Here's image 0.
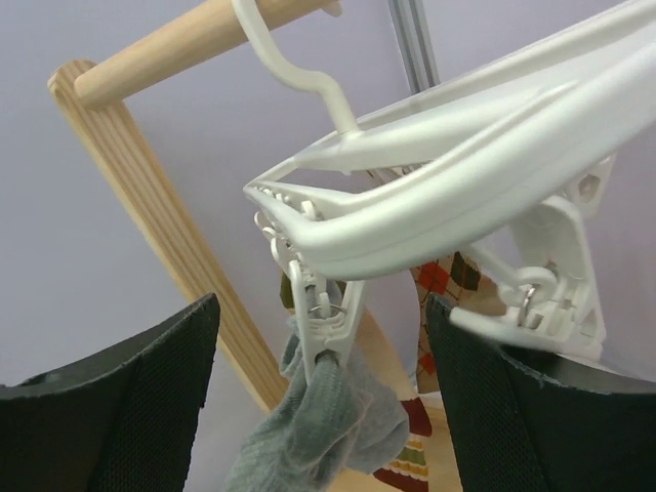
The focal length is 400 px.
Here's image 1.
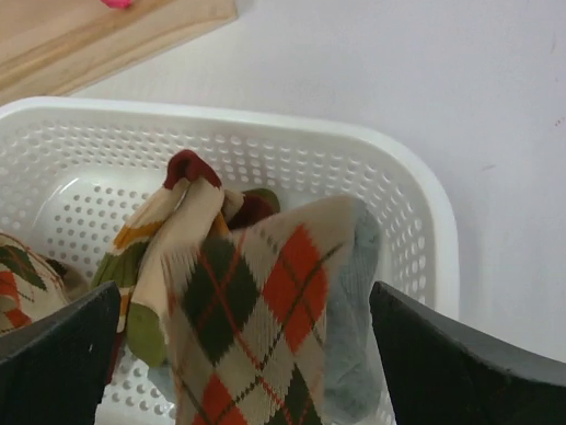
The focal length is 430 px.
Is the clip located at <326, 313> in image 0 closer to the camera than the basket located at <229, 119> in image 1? yes
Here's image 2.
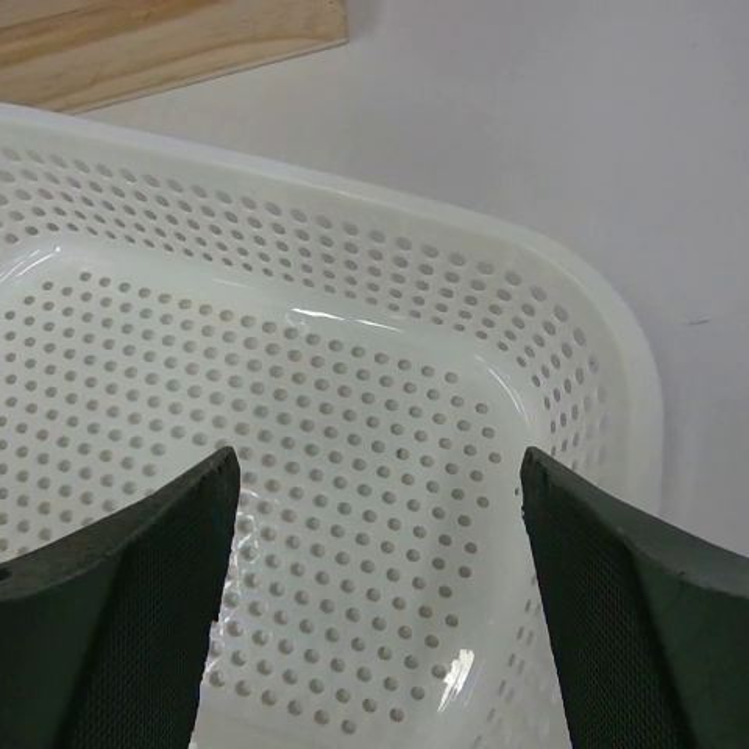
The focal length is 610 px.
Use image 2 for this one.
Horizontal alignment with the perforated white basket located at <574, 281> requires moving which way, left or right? right
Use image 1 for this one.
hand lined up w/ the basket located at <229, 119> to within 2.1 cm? no
